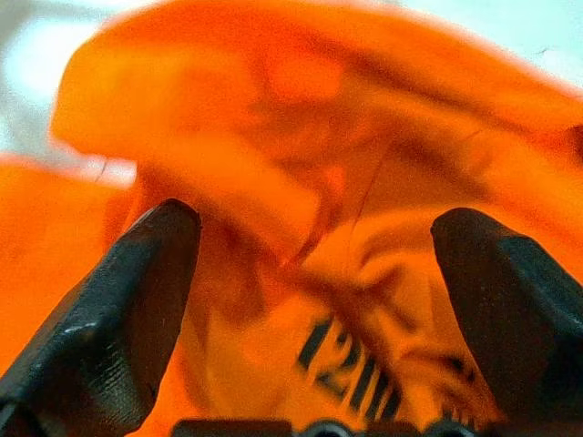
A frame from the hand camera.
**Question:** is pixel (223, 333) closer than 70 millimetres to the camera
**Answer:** No

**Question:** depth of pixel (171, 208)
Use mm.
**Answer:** 85 millimetres

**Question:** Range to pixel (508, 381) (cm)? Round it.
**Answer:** 7 centimetres

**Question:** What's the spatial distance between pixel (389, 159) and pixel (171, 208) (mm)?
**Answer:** 75 millimetres

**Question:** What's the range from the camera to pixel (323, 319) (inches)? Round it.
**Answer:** 5 inches

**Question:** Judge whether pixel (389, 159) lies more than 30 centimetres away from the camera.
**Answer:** No

